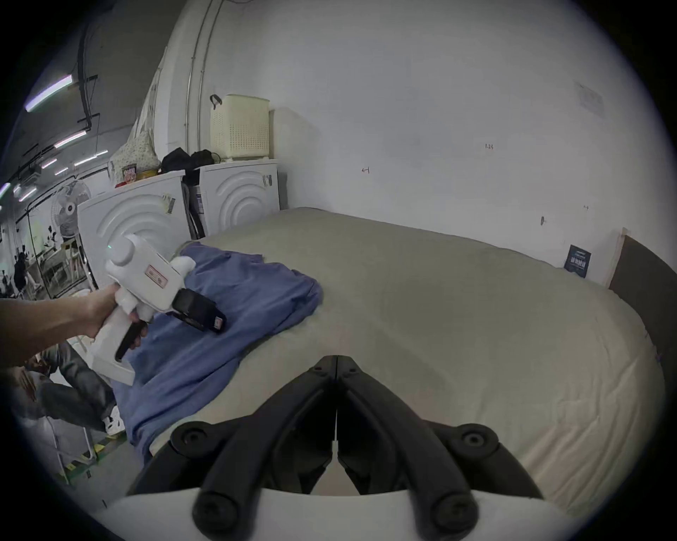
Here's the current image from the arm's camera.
[request] Point to a cream laundry basket, then give the depth in centimeters.
[reply] [240, 127], 97 cm
[request] What's farther from the viewpoint: the surface at [262, 341] or the surface at [395, 366]?
[reply] The surface at [262, 341] is farther.
[request] what is distance of the shirt to the camera
Roughly is fine.
[reply] 37 cm from the camera.
